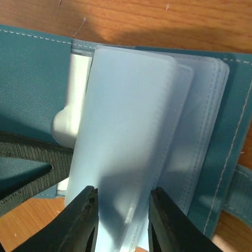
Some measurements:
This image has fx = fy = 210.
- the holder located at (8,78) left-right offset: 64 millimeters left
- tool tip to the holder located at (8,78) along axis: 38 millimeters
